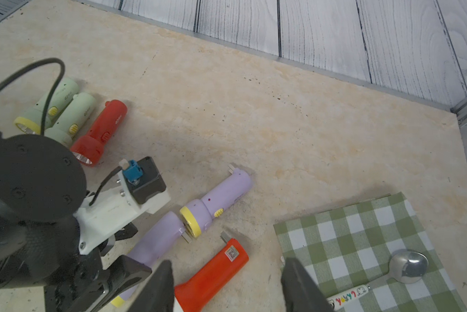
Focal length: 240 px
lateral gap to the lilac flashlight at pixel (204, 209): 42 millimeters to the left
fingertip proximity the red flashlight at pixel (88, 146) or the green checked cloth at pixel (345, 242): the green checked cloth
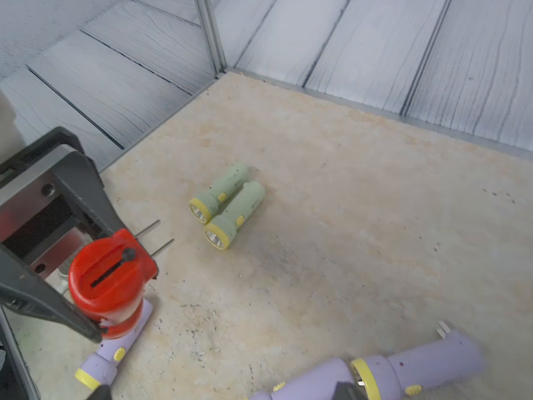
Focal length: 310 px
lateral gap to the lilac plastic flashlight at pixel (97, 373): 161 millimeters to the left
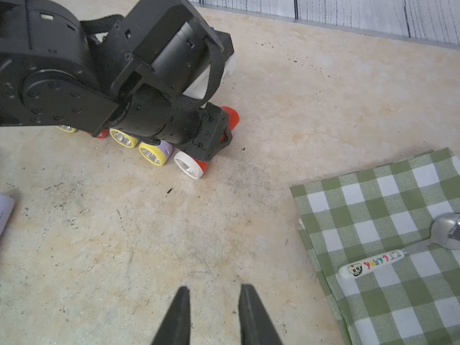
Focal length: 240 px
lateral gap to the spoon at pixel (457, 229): 273 millimeters to the right
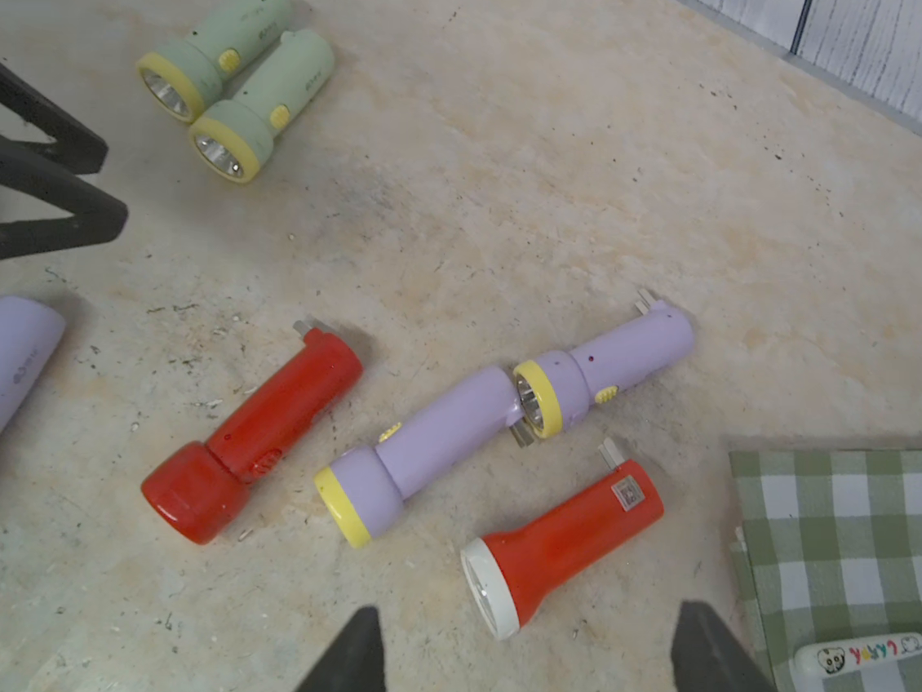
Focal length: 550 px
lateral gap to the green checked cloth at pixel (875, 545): 204 millimeters to the right
